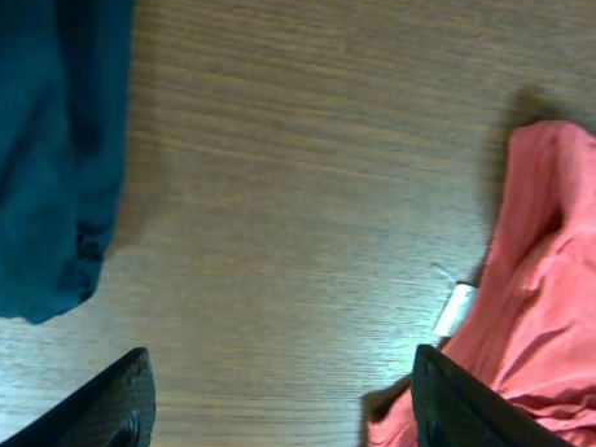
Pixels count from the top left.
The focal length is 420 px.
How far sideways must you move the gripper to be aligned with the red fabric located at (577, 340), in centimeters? 15.9 cm to the right
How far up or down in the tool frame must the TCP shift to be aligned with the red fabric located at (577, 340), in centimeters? 8.7 cm down
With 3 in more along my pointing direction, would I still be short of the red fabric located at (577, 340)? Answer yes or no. Yes
